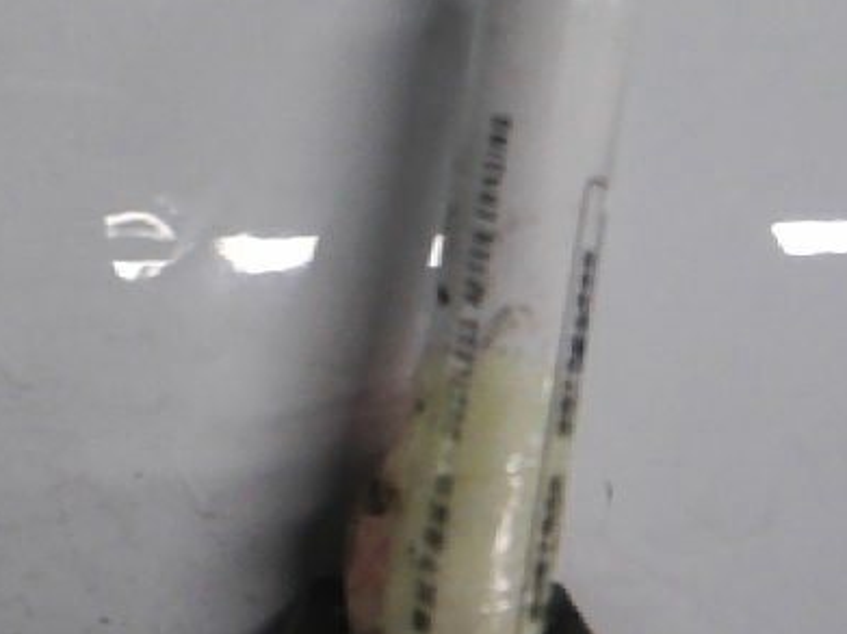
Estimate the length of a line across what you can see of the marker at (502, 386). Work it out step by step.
True size ≈ 1.4 cm
Edges: (419, 372), (577, 400)
Apparent size = √((577 − 419)² + (400 − 372)²) = 160 px
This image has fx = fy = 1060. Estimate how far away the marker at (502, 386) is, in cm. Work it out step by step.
Distance from the camera = focal length × true size ÷ apparent size = 1060 × 1.4 ÷ 160 = 9.3 cm
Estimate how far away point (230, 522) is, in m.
0.110
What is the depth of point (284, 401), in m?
0.110
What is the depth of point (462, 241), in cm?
9.0
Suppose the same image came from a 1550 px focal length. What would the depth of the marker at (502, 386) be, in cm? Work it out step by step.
Distance from the camera = focal length × true size ÷ apparent size = 1550 × 1.4 ÷ 160 = 13.6 cm
